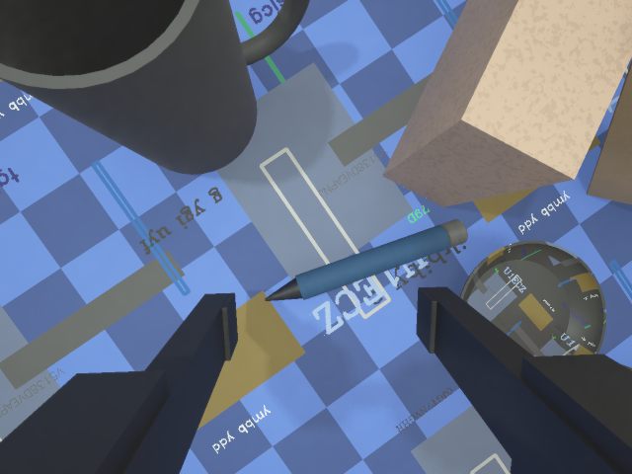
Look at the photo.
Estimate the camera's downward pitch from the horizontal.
Approx. 86 deg
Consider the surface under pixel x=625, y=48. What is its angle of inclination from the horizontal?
Approx. 0 deg
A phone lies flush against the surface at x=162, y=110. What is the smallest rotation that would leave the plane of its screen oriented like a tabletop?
Approx. 90 deg
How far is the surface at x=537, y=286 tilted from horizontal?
Approx. 0 deg
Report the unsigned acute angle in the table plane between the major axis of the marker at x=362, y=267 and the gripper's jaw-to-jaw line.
Approx. 18 deg
